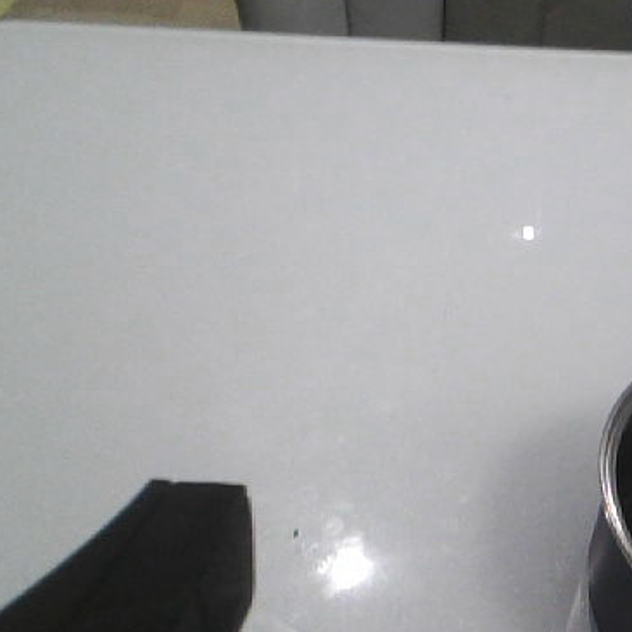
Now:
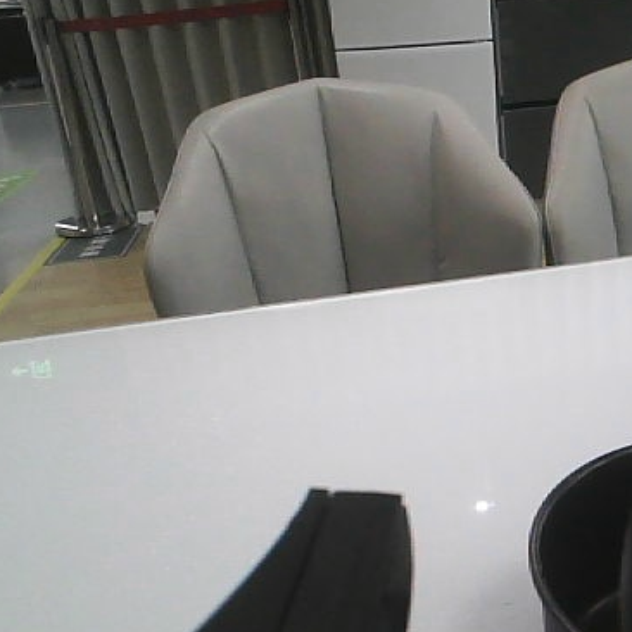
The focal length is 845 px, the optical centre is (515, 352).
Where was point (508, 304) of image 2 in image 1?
[617, 91]
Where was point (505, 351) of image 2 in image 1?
[604, 153]
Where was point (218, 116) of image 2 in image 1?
out of view
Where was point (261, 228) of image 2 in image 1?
out of view
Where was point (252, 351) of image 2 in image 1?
[336, 91]
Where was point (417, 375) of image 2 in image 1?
[506, 164]
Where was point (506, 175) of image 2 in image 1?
out of view
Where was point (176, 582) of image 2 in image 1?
[241, 357]
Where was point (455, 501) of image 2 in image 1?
[524, 330]
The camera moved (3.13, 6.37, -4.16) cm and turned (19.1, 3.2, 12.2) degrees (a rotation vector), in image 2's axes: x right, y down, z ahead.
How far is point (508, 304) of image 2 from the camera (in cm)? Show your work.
In image 1: (617, 91)
Lens distortion: small
Corrected for the turn = (617, 91) rotated by (-19.1, -3.2, -12.2) degrees = (540, 369)
Shift in y = 369 - 304 = 65 px
Pixels from centre = 369 - 352 = 17 px
Depth = (focal length * move down - pixels from centre * move ahead) / shift = (845 * 6.37 - 17 * (-4.16)) / 65 = (5382.65 - (-70.72)) / 65 = 5453.37 / 65 = 83.9 cm
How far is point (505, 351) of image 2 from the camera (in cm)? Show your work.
In image 1: (604, 153)
Lens distortion: small
Corrected for the turn = (604, 153) rotated by (-19.1, -3.2, -12.2) degrees = (542, 428)
Shift in y = 428 - 351 = 77 px
Pixels from centre = 428 - 352 = 76 px
Depth = (focal length * move down - pixels from centre * move ahead) / shift = (845 * 6.37 - 76 * (-4.16)) / 77 = (5382.65 - (-316.16)) / 77 = 5698.81 / 77 = 74.0 cm
